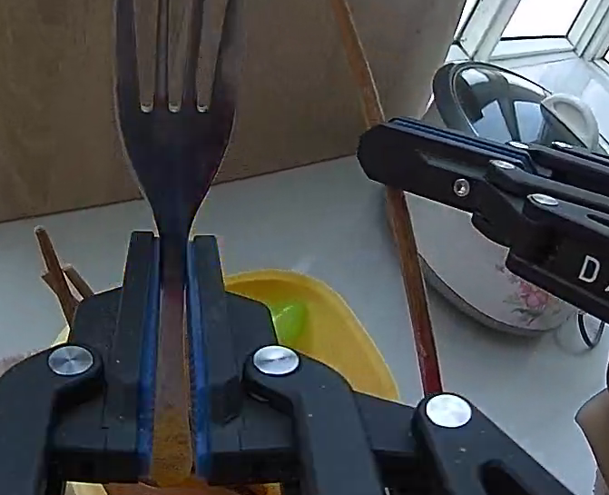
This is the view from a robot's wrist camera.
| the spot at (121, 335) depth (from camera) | 87 mm |
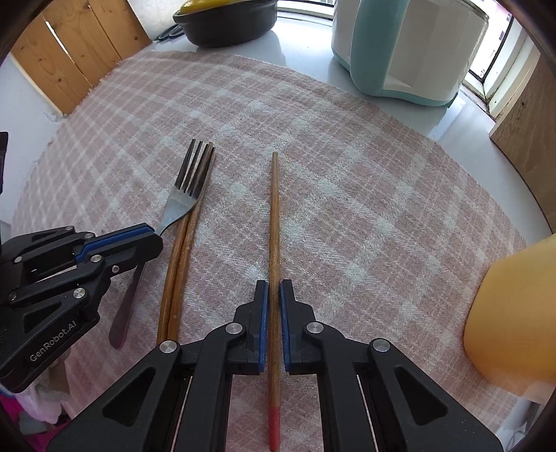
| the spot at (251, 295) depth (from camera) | 128 mm |
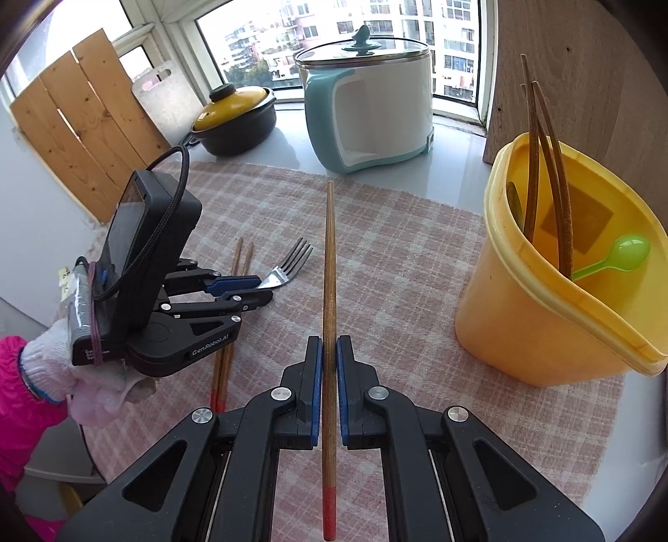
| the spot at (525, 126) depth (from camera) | 208 mm |
